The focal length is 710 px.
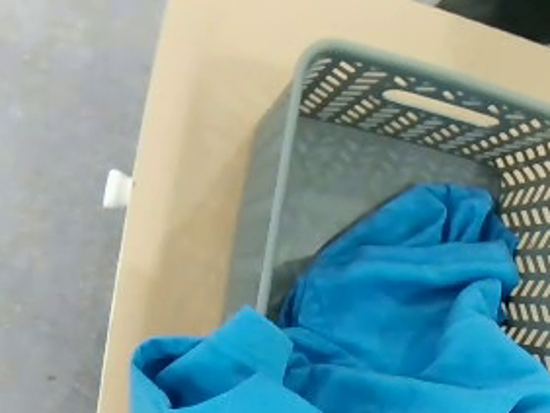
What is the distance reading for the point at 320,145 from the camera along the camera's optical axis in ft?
1.658

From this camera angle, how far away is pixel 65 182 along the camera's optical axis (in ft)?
4.263

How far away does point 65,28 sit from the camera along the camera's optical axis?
52.39 inches

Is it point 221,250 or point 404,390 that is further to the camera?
point 221,250

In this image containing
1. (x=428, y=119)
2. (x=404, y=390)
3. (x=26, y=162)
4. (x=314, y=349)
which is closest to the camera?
(x=404, y=390)

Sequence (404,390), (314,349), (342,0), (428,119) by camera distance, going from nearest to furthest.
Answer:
(404,390)
(314,349)
(428,119)
(342,0)

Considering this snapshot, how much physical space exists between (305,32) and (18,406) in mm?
1003

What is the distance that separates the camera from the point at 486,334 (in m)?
0.410

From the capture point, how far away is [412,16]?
1.769 ft

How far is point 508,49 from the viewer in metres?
0.563

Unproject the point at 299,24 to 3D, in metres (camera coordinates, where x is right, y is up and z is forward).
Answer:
(0.017, 0.135, 0.513)

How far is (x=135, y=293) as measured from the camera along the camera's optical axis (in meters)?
0.465

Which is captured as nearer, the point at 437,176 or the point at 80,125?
the point at 437,176

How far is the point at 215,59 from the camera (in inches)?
19.44

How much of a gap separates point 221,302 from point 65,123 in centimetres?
93.5

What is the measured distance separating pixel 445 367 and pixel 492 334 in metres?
0.036

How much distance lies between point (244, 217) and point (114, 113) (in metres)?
0.942

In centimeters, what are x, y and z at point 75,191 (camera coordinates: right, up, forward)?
(-37.5, 3.1, 130.1)

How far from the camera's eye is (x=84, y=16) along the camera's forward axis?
134.3 cm

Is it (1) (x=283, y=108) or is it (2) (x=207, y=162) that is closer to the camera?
(1) (x=283, y=108)

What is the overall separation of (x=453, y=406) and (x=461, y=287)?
0.128m

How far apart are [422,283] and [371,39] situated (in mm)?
190

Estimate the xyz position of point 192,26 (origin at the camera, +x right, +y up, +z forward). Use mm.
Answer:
(-59, 128, 491)
